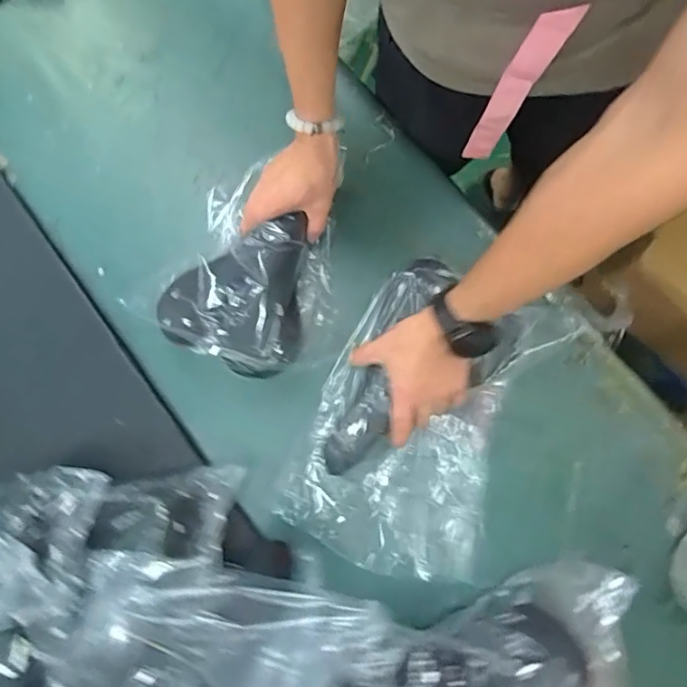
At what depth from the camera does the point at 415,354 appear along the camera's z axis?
20.37 inches

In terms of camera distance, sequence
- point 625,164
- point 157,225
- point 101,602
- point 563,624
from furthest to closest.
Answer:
point 157,225 > point 563,624 > point 101,602 > point 625,164

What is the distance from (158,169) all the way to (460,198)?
394 millimetres

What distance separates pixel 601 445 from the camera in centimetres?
63.8

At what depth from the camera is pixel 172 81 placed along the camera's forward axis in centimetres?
66.8

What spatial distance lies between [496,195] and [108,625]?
4.000 feet

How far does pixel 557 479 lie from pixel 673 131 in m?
0.43

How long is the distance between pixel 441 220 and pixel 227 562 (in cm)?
46.9

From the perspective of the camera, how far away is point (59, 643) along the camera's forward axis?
1.382ft

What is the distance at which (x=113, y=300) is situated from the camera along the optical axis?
630mm

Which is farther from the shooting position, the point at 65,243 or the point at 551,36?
the point at 65,243

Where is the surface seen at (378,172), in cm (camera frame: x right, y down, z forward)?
(4.6, -22.6, 67.4)

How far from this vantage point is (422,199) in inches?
26.41

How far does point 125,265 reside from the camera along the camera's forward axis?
639 mm

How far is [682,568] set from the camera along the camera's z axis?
0.61 metres

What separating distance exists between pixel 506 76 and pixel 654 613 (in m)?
0.59

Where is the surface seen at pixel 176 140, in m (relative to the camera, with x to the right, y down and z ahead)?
(-0.222, -0.270, 0.662)

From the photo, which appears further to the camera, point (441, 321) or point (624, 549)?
point (624, 549)

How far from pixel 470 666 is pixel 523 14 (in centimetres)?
60.3

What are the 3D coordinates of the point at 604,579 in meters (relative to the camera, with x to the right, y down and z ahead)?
(0.279, 0.251, 0.597)

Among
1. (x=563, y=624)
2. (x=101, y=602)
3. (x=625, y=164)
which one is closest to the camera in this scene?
(x=625, y=164)

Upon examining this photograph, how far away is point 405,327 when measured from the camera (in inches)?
20.71
